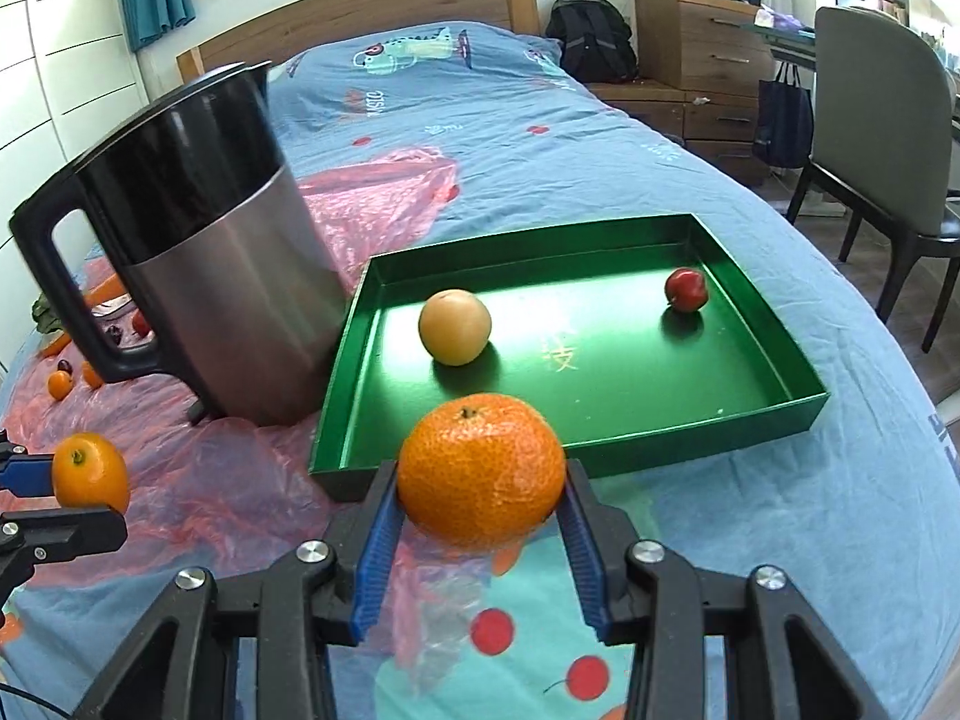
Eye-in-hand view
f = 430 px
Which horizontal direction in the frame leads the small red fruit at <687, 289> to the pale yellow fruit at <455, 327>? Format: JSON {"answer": "left"}
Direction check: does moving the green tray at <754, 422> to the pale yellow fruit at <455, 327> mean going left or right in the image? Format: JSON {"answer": "left"}
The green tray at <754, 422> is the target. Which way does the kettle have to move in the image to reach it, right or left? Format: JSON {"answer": "right"}
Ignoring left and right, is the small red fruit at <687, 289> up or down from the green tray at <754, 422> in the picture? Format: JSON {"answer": "up"}
